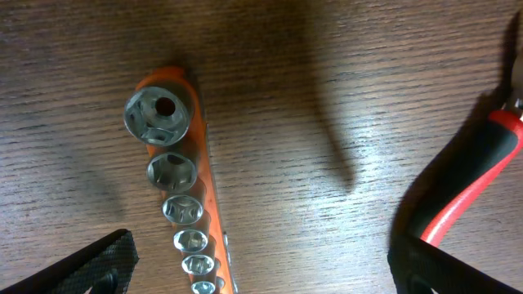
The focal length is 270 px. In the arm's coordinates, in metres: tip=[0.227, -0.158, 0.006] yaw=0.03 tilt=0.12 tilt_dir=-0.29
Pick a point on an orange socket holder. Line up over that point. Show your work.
Orange socket holder: pixel (172, 73)
Going straight down, the gripper lands at: (254, 210)
Error right in the image: about -0.023 m
Error up in the image: about 0.059 m
Image right, in the arm's axes = (cos(yaw), sin(yaw)) = (cos(0.03), sin(0.03)) = (1.000, 0.030)
Image up, in the arm's axes = (-sin(yaw), cos(yaw)) = (-0.030, 1.000)
Move = error right * image right + error up * image up = -0.023 * (1.000, 0.030) + 0.059 * (-0.030, 1.000) = (-0.025, 0.058) m
Goal = tip + move = (0.227, -0.158) + (-0.025, 0.058) = (0.202, -0.100) m
Distance to move = sqrt((-0.025)^2 + 0.058^2) = 0.063 m
Lined up before moving (within 0.02 m)? 0.063 >= 0.02, so no
